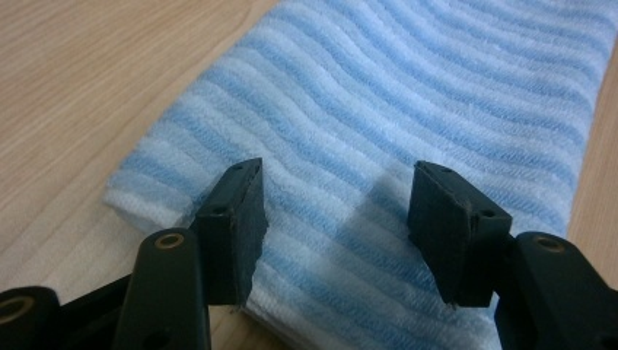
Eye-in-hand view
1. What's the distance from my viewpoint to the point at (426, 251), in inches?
I'd estimate 3.6 in.
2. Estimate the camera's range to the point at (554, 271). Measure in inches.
2.4 in or so.
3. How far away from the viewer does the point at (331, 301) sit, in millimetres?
91 mm.
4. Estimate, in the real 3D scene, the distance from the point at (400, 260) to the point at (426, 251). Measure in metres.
Somewhere around 0.009 m.
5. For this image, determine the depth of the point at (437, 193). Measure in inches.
It's 3.3 in away.
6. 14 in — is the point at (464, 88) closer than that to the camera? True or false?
true
